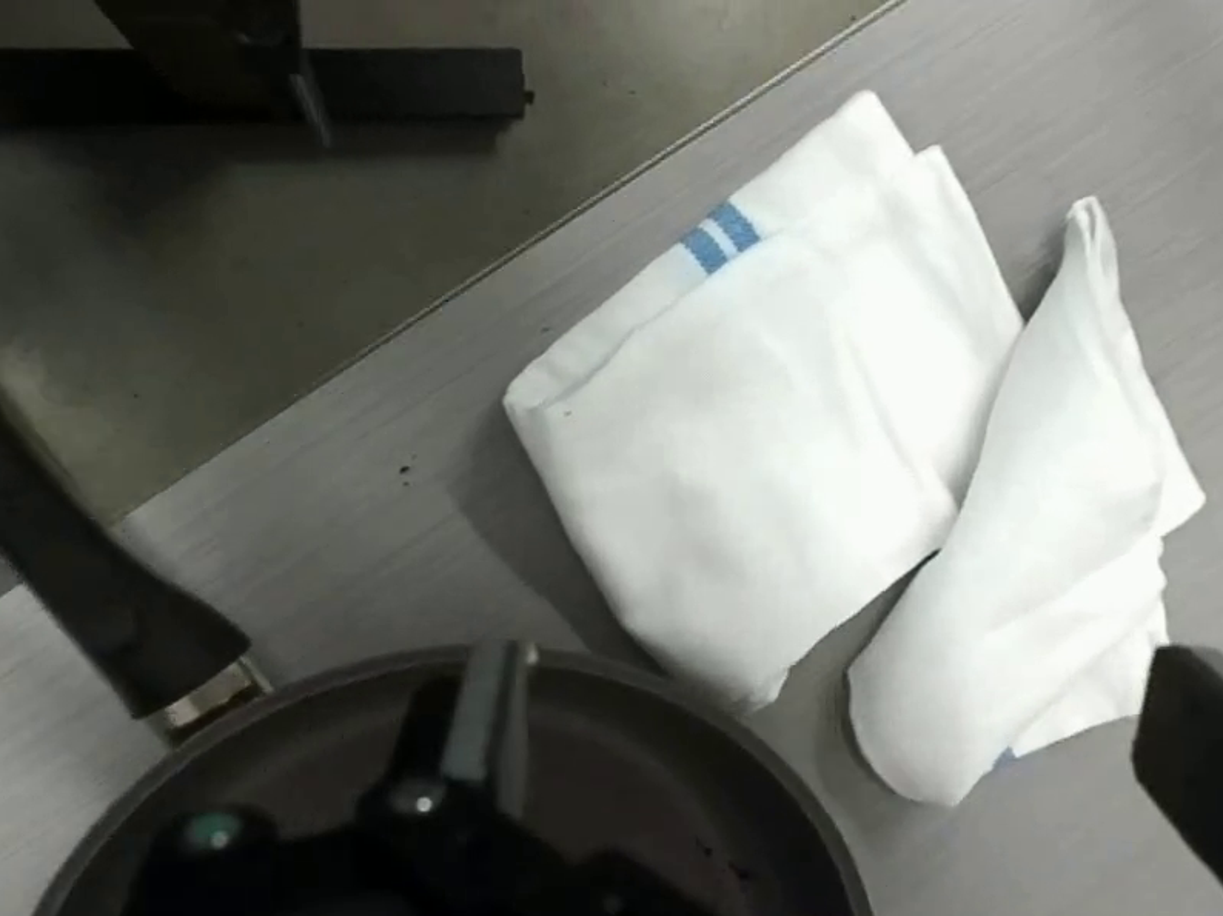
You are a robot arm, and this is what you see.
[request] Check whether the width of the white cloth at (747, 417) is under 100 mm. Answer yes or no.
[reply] no
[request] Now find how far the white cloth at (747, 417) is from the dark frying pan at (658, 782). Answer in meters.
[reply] 0.152
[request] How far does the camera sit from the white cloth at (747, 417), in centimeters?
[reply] 42.8
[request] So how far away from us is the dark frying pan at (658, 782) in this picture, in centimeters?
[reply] 46.0
